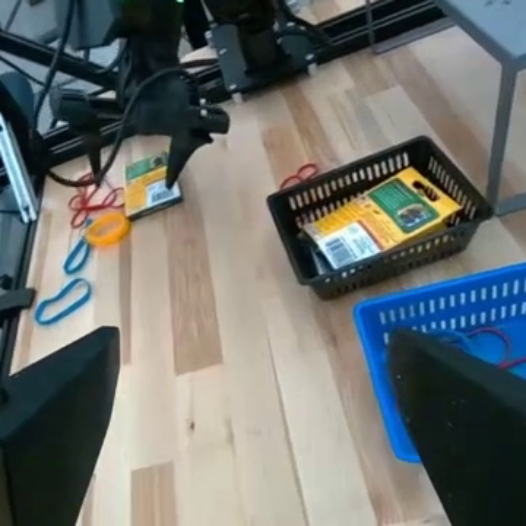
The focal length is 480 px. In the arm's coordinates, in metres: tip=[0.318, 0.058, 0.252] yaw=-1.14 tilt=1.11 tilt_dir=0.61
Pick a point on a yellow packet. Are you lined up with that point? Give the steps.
Yellow packet: pixel (382, 215)
Where the gripper would land, going straight down: below the image
Gap right in the image: about 0.067 m
Gap up in the image: about 0.248 m
Image right, in the arm's axes = (cos(yaw), sin(yaw)) = (cos(-1.14), sin(-1.14)) = (0.418, -0.909)
Image up, in the arm's axes = (-sin(yaw), cos(yaw)) = (0.909, 0.418)
Move = gap right * image right + gap up * image up = 0.067 * (0.418, -0.909) + 0.248 * (0.909, 0.418) = (0.253, 0.043) m
New position = tip + move = (0.318, 0.058) + (0.253, 0.043) = (0.571, 0.101) m
Length of the move = sqrt(0.253^2 + 0.043^2) = 0.257 m
Lined up (within 0.02 m)? 0.257 >= 0.02, so no
